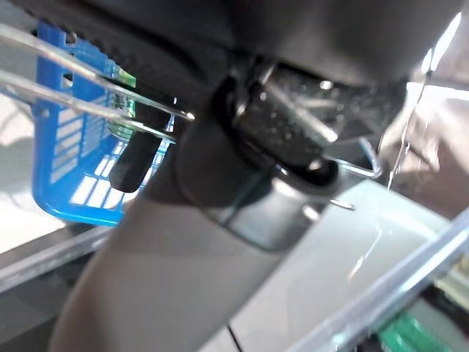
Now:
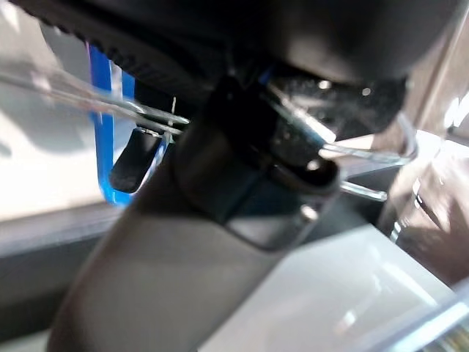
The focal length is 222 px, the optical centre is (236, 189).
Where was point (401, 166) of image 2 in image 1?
hidden
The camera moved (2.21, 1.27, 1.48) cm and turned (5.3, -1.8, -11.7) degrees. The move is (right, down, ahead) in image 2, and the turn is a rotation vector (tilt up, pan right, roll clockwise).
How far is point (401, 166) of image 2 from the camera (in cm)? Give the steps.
Match in image 1: hidden, so can't triangulate
Estimated depth ≈ 83.0 cm
